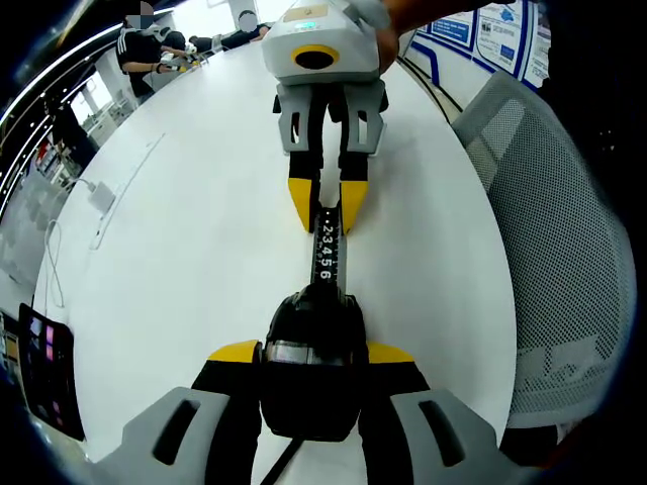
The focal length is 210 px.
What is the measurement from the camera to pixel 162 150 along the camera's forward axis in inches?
12.41

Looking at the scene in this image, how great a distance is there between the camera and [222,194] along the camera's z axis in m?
0.234

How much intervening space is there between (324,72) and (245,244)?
169 millimetres

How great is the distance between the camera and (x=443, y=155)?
0.798ft

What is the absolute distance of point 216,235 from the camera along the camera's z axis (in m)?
0.210

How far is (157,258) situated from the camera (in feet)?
0.662

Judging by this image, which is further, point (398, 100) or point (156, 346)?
point (398, 100)

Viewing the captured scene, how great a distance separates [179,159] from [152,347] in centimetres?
29.1

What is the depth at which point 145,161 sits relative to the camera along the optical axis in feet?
1.019

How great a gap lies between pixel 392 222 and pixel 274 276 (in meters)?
0.124

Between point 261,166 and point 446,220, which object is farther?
point 261,166

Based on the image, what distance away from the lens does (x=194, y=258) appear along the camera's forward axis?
0.200 meters

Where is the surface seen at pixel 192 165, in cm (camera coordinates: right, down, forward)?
(-19.1, -12.4, 26.9)

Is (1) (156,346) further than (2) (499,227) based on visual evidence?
No

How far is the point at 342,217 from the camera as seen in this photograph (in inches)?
7.35

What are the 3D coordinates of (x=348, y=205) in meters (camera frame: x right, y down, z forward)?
(0.025, -0.034, 0.175)

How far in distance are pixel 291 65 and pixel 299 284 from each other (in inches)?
6.88
